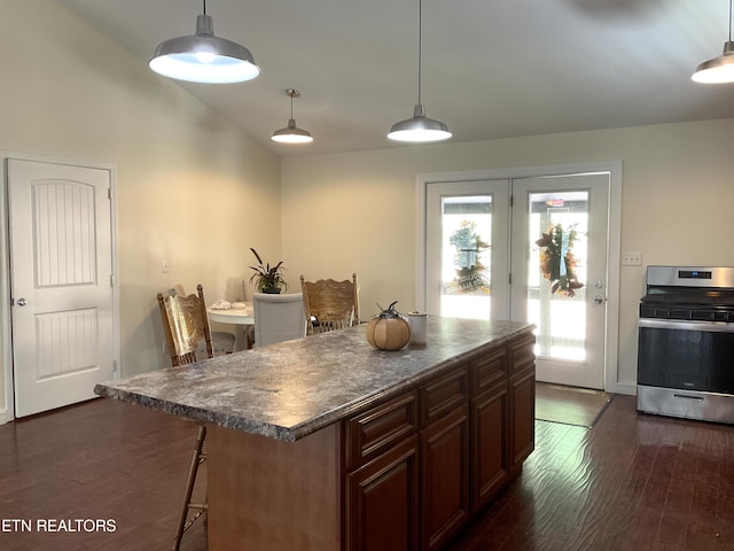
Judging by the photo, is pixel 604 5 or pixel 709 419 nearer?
pixel 604 5

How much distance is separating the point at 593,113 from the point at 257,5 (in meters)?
2.74

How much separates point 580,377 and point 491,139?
92.3 inches

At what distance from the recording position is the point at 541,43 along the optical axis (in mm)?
3627

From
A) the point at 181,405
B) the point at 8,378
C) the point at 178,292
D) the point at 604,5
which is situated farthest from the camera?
the point at 178,292

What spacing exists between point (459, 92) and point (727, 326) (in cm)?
264

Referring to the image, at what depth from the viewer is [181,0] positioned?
3.84 meters

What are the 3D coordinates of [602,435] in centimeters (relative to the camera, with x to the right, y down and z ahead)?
(162, 110, 386)

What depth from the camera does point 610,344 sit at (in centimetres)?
492

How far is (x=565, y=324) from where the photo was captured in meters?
5.12

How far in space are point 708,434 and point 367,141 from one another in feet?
12.8

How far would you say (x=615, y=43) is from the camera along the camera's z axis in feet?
11.5

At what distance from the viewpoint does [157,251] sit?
5117 mm

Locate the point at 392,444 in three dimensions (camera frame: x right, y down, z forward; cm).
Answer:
(9, 58, 194)

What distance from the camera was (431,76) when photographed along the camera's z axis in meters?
4.29

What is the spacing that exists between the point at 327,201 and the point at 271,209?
69 centimetres

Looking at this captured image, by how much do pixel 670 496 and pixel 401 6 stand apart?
3.17m

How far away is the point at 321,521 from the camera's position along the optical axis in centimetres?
173

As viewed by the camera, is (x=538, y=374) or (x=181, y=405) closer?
(x=181, y=405)

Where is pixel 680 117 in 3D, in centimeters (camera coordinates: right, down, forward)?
(250, -126, 448)

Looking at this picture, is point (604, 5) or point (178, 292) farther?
point (178, 292)

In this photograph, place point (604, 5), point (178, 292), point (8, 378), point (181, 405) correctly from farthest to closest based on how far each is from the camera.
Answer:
point (178, 292), point (8, 378), point (604, 5), point (181, 405)

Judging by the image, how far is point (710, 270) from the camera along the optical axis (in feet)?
14.5
